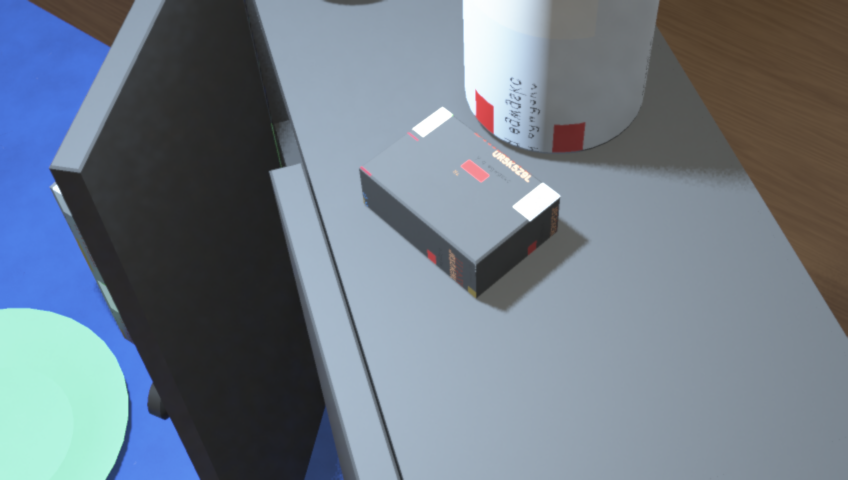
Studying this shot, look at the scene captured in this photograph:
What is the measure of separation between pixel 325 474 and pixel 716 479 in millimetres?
604

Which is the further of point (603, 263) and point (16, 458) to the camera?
point (16, 458)

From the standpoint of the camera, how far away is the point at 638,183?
1.470 ft

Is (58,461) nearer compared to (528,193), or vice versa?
(528,193)

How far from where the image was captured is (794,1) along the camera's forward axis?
2.344 m

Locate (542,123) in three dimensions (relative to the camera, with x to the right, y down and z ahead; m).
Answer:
(0.046, -0.045, 0.440)

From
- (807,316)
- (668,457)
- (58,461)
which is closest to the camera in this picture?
(668,457)

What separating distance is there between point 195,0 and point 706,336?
30.4 centimetres

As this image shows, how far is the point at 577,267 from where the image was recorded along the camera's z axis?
42.6 cm

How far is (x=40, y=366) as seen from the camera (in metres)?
1.006

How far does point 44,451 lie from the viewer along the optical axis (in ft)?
3.146

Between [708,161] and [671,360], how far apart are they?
0.309 feet

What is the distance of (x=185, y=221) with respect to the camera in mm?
589

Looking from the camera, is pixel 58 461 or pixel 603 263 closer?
pixel 603 263

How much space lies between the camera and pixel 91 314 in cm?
104.3

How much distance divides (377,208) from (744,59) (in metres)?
1.959

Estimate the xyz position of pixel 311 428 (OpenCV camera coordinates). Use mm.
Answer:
(-92, 155, 934)

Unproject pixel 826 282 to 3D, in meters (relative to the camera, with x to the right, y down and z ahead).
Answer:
(0.685, 0.072, 1.937)

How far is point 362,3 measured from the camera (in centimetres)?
51.6

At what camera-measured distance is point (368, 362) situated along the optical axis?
1.331 ft

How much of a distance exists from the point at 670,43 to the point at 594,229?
194.2 cm

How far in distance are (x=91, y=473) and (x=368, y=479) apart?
0.618 m

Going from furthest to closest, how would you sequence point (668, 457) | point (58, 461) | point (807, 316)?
point (58, 461) → point (807, 316) → point (668, 457)
